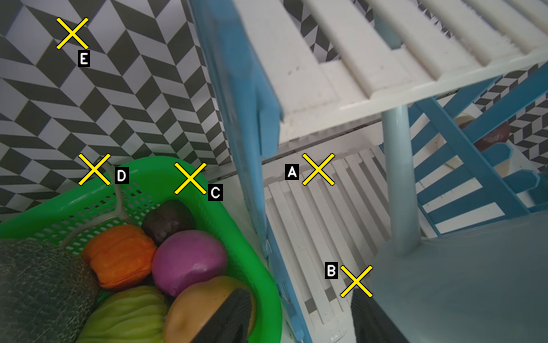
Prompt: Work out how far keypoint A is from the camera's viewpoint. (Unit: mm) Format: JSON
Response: {"estimate_mm": 357}

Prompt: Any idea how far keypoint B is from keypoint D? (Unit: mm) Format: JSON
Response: {"estimate_mm": 394}

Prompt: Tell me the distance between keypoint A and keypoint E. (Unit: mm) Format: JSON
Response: {"estimate_mm": 324}

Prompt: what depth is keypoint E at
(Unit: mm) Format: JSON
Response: {"estimate_mm": 146}

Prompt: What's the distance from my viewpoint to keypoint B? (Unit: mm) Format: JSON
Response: {"estimate_mm": 289}

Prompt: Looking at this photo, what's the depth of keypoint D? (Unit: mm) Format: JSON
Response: {"estimate_mm": 253}

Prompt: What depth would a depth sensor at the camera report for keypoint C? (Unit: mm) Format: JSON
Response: {"estimate_mm": 244}

